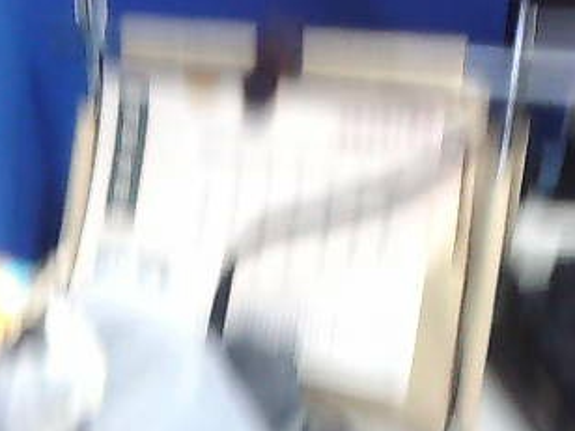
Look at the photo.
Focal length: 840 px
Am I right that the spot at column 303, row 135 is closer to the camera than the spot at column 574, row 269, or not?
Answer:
yes
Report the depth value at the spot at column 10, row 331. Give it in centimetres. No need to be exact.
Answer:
28 centimeters
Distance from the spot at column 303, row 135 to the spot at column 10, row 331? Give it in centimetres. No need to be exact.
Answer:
15 centimeters
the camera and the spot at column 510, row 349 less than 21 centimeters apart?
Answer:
no
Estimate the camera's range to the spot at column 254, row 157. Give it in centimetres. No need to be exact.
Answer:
37 centimeters
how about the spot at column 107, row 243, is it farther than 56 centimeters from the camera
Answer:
no
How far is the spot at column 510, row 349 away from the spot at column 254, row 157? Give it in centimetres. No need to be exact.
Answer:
15 centimeters
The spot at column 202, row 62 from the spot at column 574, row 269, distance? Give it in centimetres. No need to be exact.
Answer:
21 centimeters
